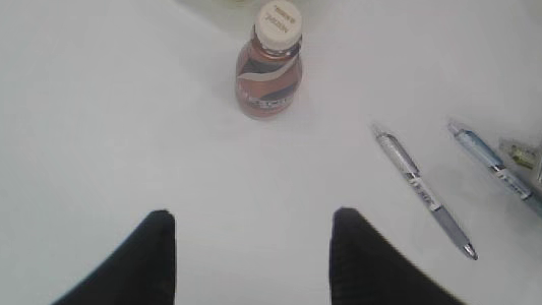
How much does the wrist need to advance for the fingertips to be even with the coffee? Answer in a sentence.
Only counting the approach direction, the coffee is forward of the fingertip plane by 25.9 cm.
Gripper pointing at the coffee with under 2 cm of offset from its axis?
nope
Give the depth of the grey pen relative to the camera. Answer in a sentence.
In camera coordinates, the grey pen has a depth of 47.2 cm.
